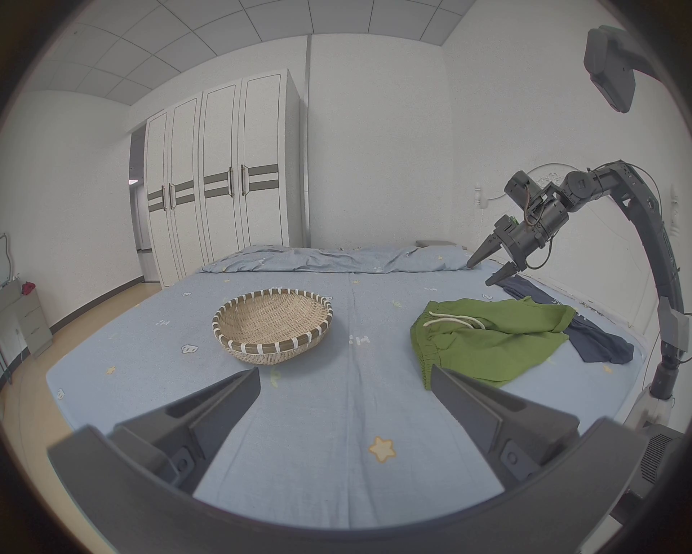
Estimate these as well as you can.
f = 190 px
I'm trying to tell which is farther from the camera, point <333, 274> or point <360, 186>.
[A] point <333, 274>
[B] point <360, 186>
[B] point <360, 186>
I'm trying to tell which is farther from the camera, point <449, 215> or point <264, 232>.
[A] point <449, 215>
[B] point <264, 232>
[A] point <449, 215>
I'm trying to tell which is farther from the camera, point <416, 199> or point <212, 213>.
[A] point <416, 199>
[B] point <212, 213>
[A] point <416, 199>
